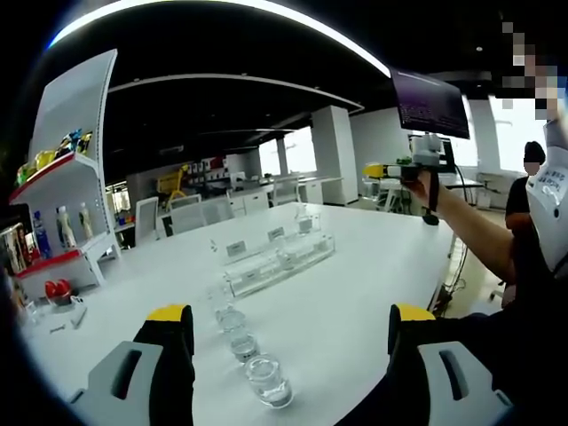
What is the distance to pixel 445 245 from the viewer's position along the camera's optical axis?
1.514ft

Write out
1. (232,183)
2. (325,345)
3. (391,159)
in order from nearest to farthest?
(325,345) → (391,159) → (232,183)

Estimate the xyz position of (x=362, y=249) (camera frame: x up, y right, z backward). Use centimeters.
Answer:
(-10.6, 23.2, -56.4)

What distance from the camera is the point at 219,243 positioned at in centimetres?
80.0

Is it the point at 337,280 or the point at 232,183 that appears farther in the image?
the point at 232,183

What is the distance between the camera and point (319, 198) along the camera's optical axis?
3.549 meters

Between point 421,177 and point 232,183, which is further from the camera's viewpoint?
point 232,183

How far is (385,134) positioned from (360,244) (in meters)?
4.985

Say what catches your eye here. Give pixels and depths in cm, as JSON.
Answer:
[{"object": "white table", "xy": [355, 293], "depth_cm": 36.7}]

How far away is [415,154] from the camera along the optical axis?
315mm

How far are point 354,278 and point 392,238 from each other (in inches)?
11.36

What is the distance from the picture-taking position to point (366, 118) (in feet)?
15.048

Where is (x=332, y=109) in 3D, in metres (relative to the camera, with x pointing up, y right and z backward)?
(2.659, 1.059, -4.057)

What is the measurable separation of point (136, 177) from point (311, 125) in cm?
525.4

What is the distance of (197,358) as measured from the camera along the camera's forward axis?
0.727ft

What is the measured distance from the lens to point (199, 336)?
0.275 m

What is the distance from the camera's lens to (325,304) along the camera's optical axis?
35.0 centimetres

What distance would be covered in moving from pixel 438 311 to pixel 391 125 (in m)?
4.811
